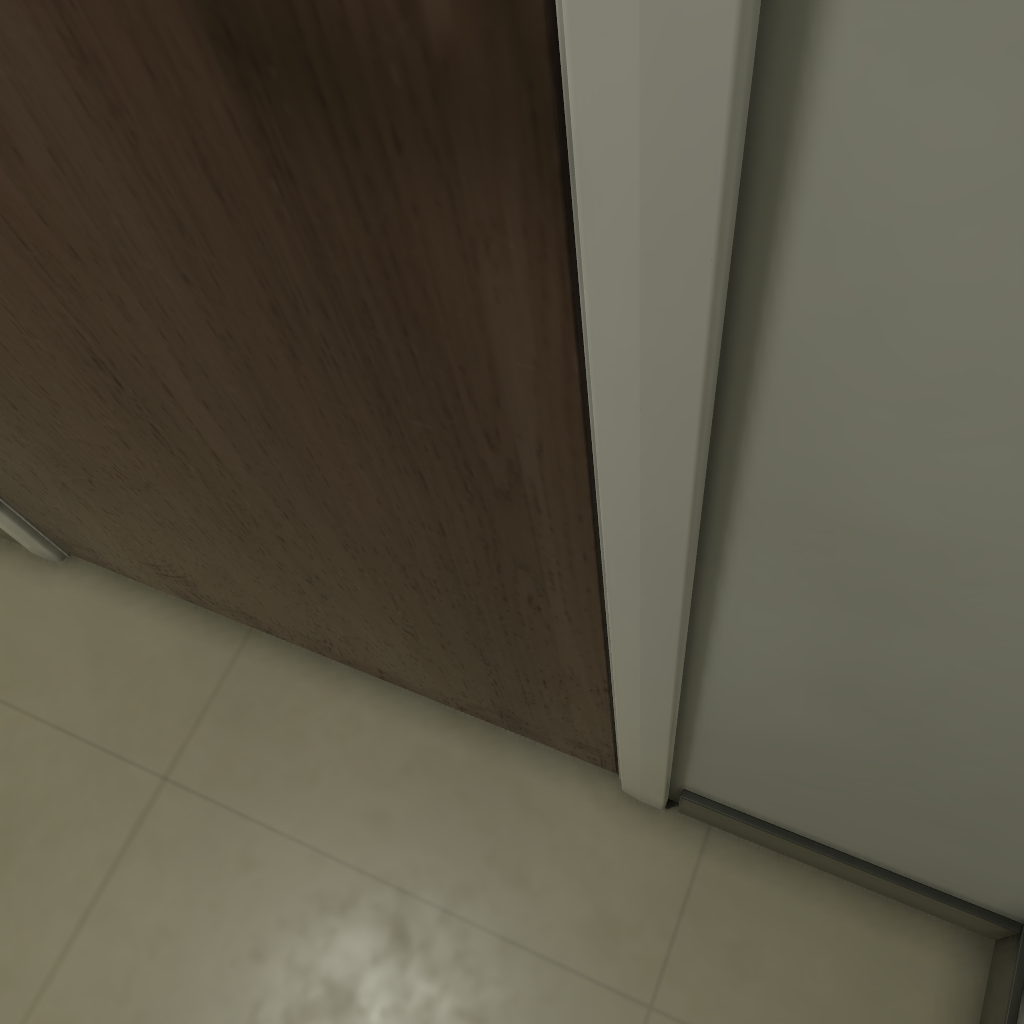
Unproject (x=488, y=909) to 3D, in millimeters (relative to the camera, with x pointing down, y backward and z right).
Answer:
(421, -1007, -25)

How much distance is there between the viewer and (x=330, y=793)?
108.6cm

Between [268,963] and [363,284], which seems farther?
[268,963]

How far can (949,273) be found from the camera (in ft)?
0.935

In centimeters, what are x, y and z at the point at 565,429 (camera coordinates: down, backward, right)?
(-4.0, -46.0, 2.6)

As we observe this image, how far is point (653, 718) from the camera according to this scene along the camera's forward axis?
29.69 inches

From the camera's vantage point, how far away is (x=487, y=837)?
3.420 feet

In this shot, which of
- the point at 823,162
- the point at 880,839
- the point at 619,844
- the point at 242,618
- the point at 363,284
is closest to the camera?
the point at 823,162

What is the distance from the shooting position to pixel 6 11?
365mm

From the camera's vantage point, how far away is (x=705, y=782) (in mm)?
914

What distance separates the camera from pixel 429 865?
1036mm

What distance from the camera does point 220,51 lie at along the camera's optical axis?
13.19 inches

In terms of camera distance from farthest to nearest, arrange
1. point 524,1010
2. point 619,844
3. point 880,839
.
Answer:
point 619,844 → point 524,1010 → point 880,839

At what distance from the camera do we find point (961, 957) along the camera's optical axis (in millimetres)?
934

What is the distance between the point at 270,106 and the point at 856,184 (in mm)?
210

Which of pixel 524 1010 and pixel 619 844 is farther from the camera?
pixel 619 844

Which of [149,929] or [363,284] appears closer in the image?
[363,284]

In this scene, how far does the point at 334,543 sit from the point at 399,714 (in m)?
0.419

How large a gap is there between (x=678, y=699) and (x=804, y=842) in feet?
1.057

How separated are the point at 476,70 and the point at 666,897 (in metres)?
0.898

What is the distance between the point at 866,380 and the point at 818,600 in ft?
0.615

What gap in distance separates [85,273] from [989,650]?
0.518 meters

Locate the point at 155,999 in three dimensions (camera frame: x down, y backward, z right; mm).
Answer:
(515, -1003, -376)
